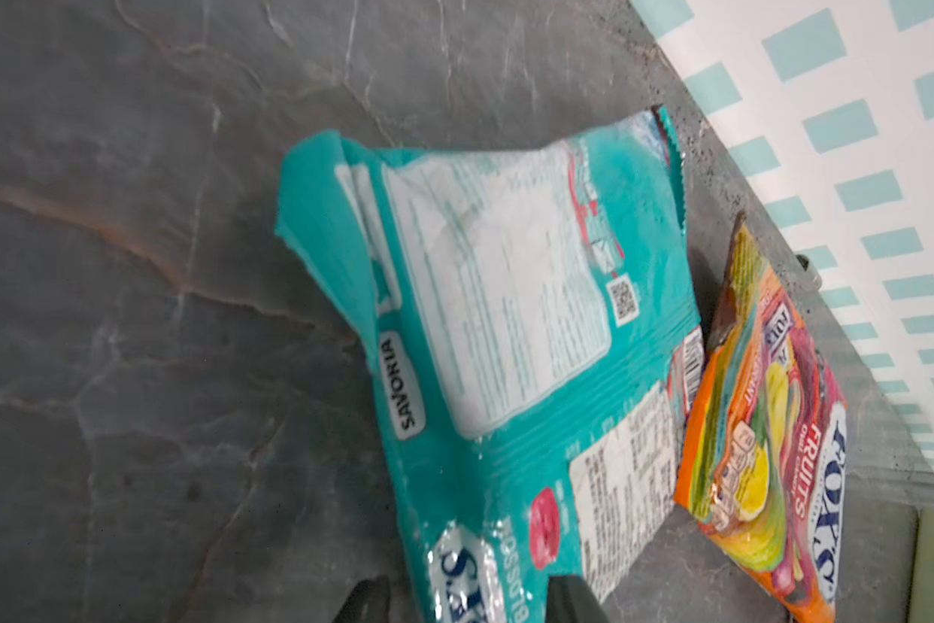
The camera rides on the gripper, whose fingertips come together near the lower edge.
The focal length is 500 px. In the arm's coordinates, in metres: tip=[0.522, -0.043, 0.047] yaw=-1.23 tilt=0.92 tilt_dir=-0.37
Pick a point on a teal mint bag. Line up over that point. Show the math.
Teal mint bag: at (501, 268)
Where the gripper would land: (425, 595)
Gap right in the image ≈ 0.012 m
Gap up in the image ≈ 0.065 m
Image right, in the arm's axes = (cos(yaw), sin(yaw)) = (cos(-1.23), sin(-1.23)) = (0.334, -0.942)
Image up, in the arm's axes = (-sin(yaw), cos(yaw)) = (0.942, 0.334)
Move = gap right × image right + gap up × image up = 0.012 × (0.334, -0.942) + 0.065 × (0.942, 0.334) = (0.065, 0.010) m
Target = tip + move = (0.522, -0.043) + (0.065, 0.010) = (0.587, -0.033) m
Length of the move = √(0.065² + 0.010²) = 0.066 m
Already lined up (within 0.02 m)? 0.066 ≥ 0.02, so no
